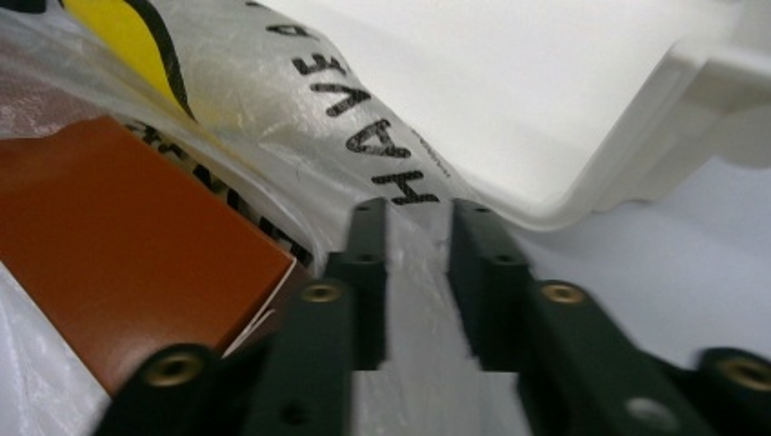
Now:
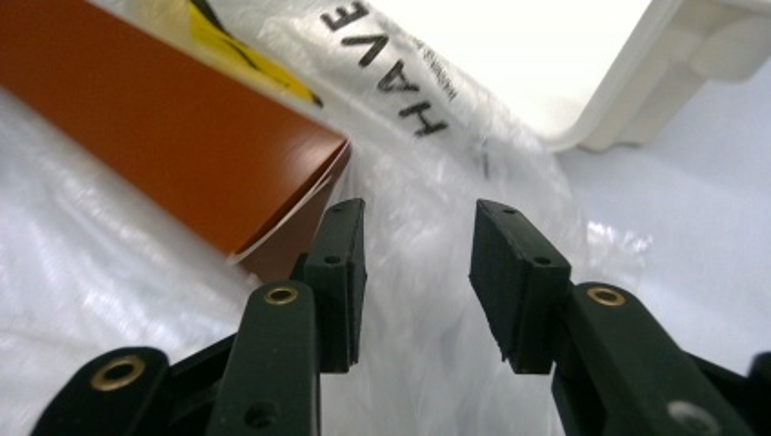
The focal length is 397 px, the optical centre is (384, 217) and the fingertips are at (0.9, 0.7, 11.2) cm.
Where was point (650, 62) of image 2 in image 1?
[654, 139]
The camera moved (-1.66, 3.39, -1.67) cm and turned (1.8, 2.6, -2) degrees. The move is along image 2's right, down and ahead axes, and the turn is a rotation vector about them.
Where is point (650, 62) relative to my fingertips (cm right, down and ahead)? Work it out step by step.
Same point in image 1: (654, 139)
Lens distortion: small
With the camera's turn undone = (654, 139) rotated by (-1.8, -2.6, 2) degrees = (629, 163)
Shift in y = 163 − 62 = 101 px
Pixels from centre = 163 − 217 = -54 px
Depth = (focal length × move down − pixels from centre × move ahead) ÷ shift = (397 × 3.39 − (-54) × (-1.67)) ÷ 101 = (1345.83 − 90.18) ÷ 101 = 1255.65 ÷ 101 = 12.4 cm
Right of the camera = (x − centre x) × depth ÷ focal length = (650 − 384) × 12.4 ÷ 397 = 8.3 cm
Down from the camera = (y − centre y) × depth ÷ focal length = (62 − 217) × 12.4 ÷ 397 = -4.8 cm
Offset = (right, down, depth) − fingertips = (8.3, -4.8, 12.4) − (0.9, 0.7, 11.2) = (7.4, -5.5, 1.2) cm
Between the fingers? no
